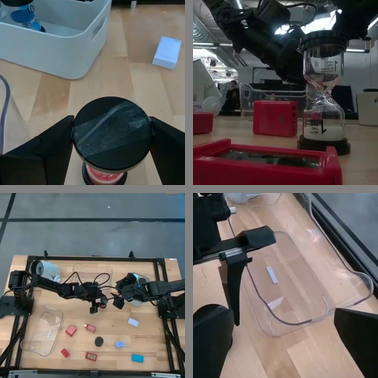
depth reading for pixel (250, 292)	0.332 meters.
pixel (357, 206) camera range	2.281 meters.
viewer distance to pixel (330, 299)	0.375 meters.
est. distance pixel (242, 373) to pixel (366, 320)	0.237 meters.
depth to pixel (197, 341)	0.063 meters.
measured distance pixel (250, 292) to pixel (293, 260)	0.129 meters.
